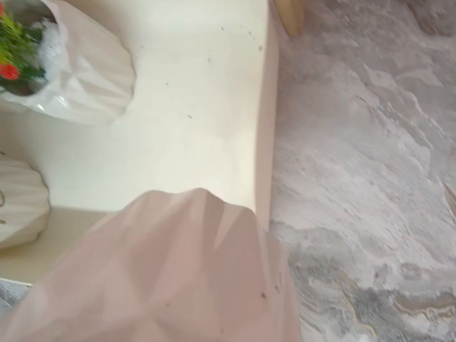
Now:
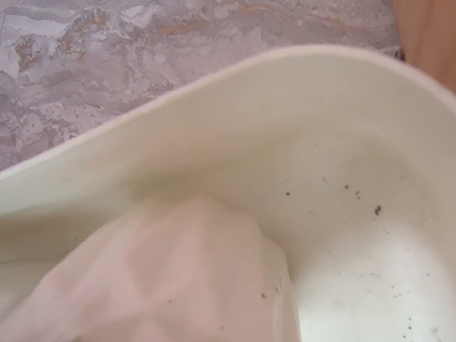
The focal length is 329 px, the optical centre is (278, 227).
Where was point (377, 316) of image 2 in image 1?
[247, 97]
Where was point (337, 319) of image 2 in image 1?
[229, 95]
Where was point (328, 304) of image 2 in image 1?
[227, 87]
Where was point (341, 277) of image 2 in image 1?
[236, 75]
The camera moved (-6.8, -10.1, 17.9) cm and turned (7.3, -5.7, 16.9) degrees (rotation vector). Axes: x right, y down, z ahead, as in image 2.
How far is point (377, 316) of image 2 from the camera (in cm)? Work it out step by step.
Match in image 1: (247, 97)
Lens distortion: small, but non-square pixels can throw off triangulation
Depth by eye ≈ 14.5 cm
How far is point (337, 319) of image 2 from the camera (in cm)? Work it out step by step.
Match in image 1: (229, 95)
Lens distortion: small, but non-square pixels can throw off triangulation
Depth by eye ≈ 15.0 cm
